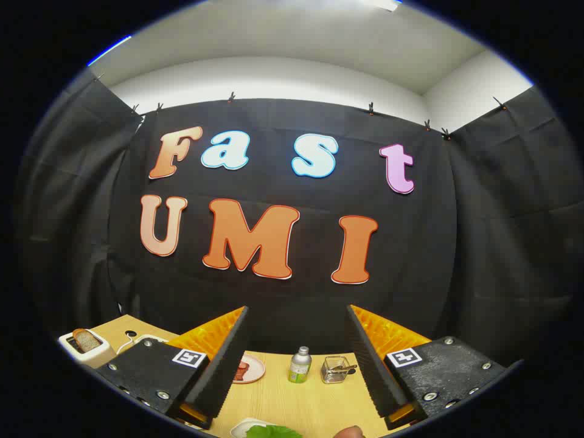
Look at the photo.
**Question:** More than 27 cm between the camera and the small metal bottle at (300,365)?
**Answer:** Yep.

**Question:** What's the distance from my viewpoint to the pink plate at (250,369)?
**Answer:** 49.3 cm.

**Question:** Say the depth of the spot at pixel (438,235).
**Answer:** 73.2 cm.

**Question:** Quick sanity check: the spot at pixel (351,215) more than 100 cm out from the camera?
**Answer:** Nope.

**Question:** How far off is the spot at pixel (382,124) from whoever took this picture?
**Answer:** 82.1 cm.

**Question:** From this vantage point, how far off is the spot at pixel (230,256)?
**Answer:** 77.6 cm.

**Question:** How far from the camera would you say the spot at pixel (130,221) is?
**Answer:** 81.6 cm.

